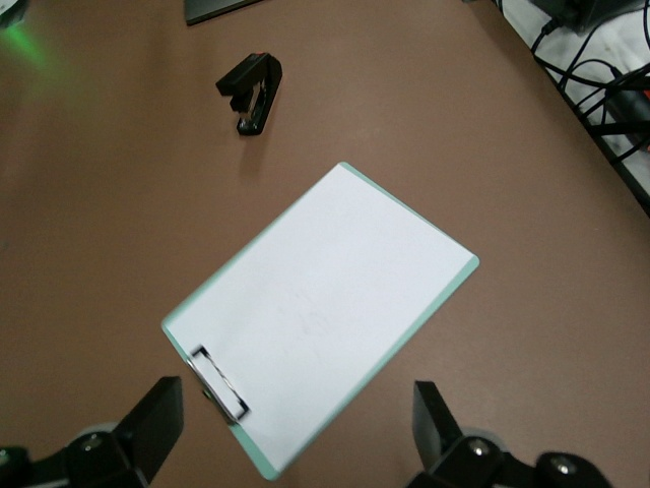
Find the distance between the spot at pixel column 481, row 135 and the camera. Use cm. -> Approx. 50 centimetres.
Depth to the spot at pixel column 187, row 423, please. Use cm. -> Approx. 41 centimetres.
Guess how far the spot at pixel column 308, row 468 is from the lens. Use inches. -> Approx. 14 inches.
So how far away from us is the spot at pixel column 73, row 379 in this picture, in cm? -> Approx. 46 centimetres.
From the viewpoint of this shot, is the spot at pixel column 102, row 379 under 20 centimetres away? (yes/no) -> No.
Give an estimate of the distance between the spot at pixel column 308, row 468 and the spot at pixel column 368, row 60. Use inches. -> Approx. 22 inches.
